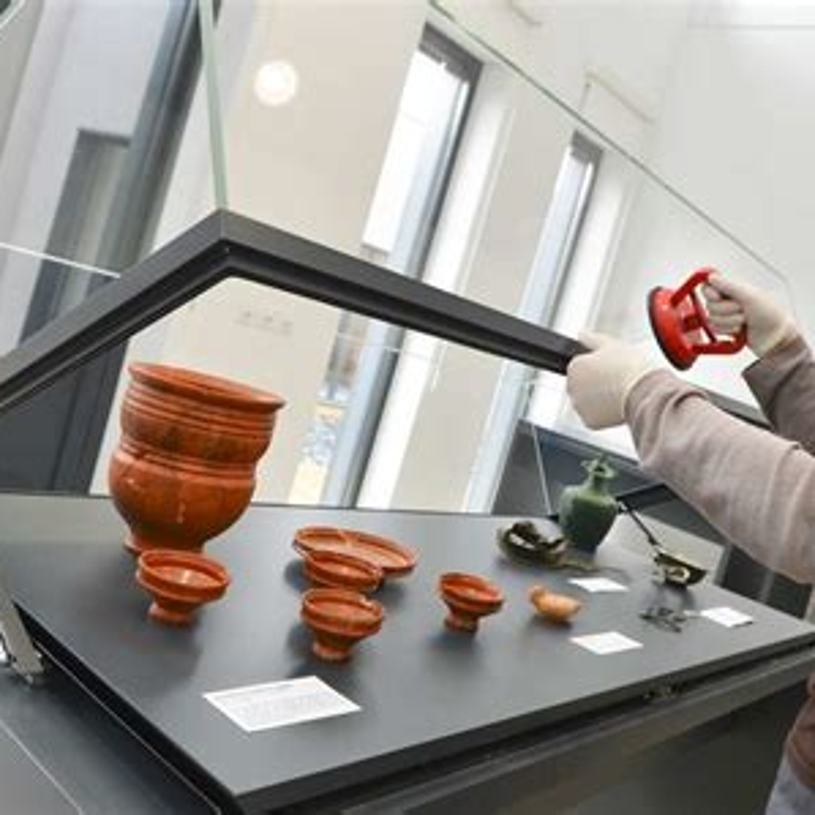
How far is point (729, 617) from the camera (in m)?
1.49
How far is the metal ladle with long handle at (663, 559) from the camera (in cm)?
158.3
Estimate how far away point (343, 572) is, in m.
0.98
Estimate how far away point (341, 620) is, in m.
0.83
